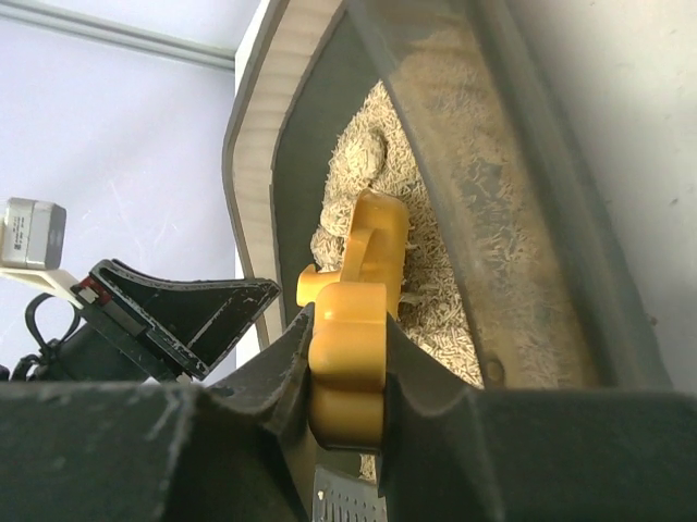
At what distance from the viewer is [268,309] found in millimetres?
327

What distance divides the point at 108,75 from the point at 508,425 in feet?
2.997

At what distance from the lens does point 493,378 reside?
0.128 metres

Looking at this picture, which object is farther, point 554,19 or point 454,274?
point 554,19

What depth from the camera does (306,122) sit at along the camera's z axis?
1.163 feet

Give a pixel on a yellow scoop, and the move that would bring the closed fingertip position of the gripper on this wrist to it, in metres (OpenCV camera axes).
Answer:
[365,250], offset (0.009, -0.024, 0.056)

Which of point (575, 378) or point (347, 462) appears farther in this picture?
point (347, 462)

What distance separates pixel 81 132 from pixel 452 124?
778 mm

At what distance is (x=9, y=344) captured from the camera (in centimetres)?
64.2

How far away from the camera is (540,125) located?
0.472 feet

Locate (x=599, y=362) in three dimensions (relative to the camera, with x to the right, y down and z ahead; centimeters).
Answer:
(7.1, 2.8, 12.0)

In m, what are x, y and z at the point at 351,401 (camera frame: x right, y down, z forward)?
(0.000, 0.030, 0.091)

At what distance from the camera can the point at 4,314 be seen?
64.3 cm

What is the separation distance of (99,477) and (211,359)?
0.275 metres

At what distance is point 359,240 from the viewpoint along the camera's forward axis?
208mm

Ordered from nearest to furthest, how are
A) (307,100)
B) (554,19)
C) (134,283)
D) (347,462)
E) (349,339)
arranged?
1. (349,339)
2. (554,19)
3. (134,283)
4. (347,462)
5. (307,100)

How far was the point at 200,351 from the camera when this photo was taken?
286 mm
